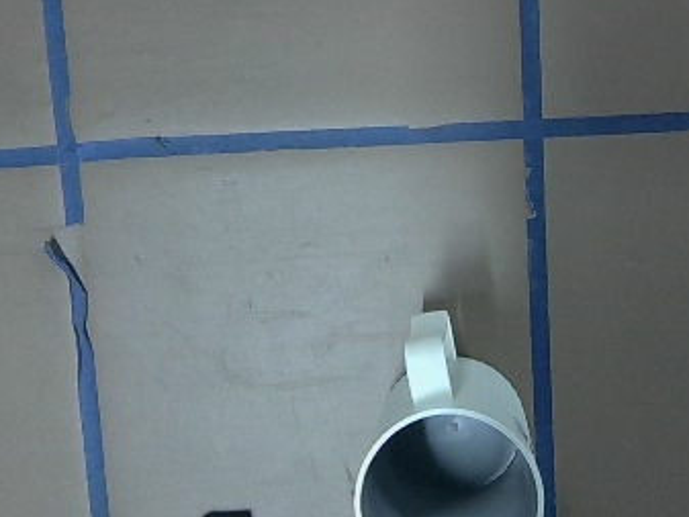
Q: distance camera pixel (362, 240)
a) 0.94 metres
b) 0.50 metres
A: b
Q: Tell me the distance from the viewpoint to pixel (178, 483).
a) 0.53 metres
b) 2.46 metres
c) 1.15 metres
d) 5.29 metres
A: a
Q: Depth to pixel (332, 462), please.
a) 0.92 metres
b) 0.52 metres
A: b
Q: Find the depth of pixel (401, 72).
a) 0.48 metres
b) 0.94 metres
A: a
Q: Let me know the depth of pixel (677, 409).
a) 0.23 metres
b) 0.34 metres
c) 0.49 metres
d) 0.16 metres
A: c
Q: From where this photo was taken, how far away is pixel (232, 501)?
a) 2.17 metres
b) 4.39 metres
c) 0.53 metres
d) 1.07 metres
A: c
